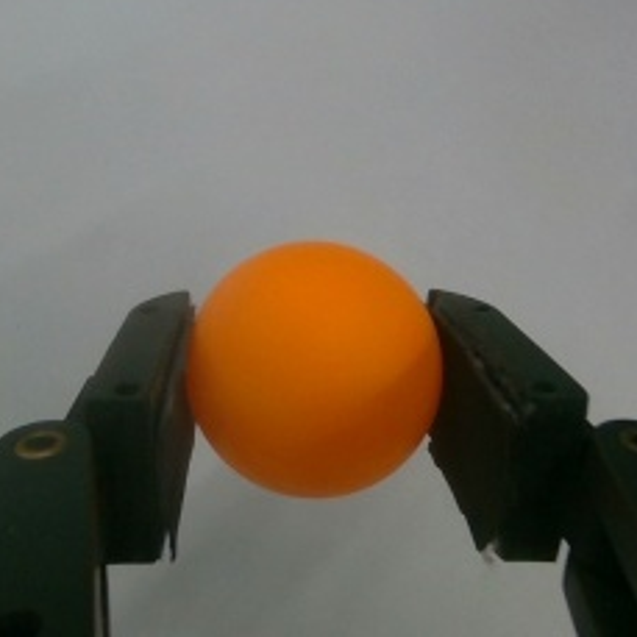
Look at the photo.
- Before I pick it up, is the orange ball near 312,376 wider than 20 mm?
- yes
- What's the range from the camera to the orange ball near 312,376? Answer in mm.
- Approximately 77 mm.
